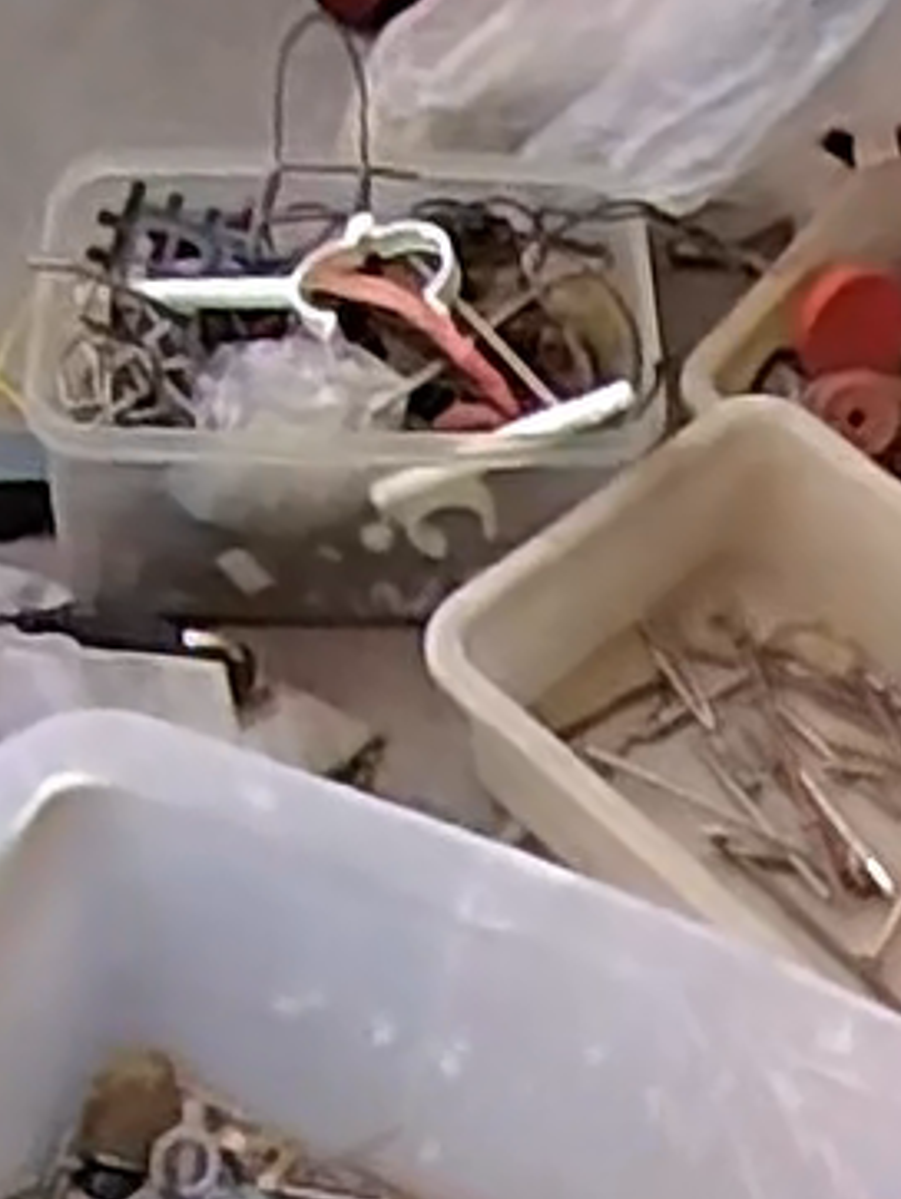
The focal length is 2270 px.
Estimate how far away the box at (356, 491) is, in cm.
77.4
